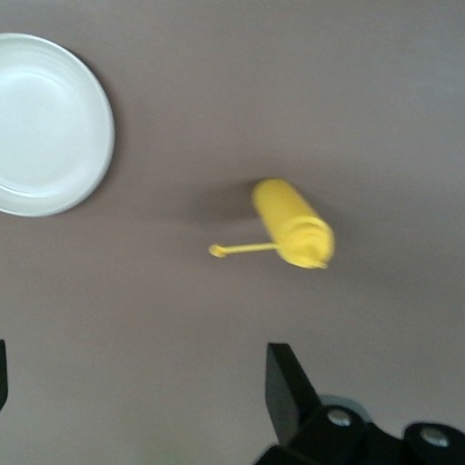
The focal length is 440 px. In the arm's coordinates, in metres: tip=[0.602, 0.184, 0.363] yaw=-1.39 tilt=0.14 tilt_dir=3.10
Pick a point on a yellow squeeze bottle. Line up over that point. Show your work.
Yellow squeeze bottle: at (292, 222)
Spot straight below the gripper: (166, 166)
Error right in the picture ≈ 0.114 m
Error up in the picture ≈ -0.026 m
Picture right, in the arm's axes = (cos(yaw), sin(yaw)) = (cos(-1.39), sin(-1.39)) = (0.180, -0.984)
Picture up, in the arm's axes = (-sin(yaw), cos(yaw)) = (0.984, 0.180)
Move = error right × picture right + error up × picture up = 0.114 × (0.180, -0.984) + (-0.026) × (0.984, 0.180) = (-0.005, -0.117) m
Goal = tip + move = (0.602, 0.184) + (-0.005, -0.117) = (0.597, 0.067) m
Length of the move = √((-0.005)² + (-0.117)²) = 0.117 m
Lined up to begin with (within 0.02 m)? 0.117 ≥ 0.02, so no
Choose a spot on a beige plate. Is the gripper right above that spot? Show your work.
Beige plate: at (21, 124)
Spot straight below the gripper: (166, 166)
Error right in the picture ≈ -0.164 m
Error up in the picture ≈ 0.051 m
Picture right, in the arm's axes = (cos(yaw), sin(yaw)) = (cos(-1.39), sin(-1.39)) = (0.180, -0.984)
Picture up, in the arm's axes = (-sin(yaw), cos(yaw)) = (0.984, 0.180)
Move = error right × picture right + error up × picture up = -0.164 × (0.180, -0.984) + 0.051 × (0.984, 0.180) = (0.021, 0.171) m
Goal = tip + move = (0.602, 0.184) + (0.021, 0.171) = (0.623, 0.355) m
Length of the move = √(0.021² + 0.171²) = 0.172 m
Lined up (within 0.02 m)? 0.172 ≥ 0.02, so no
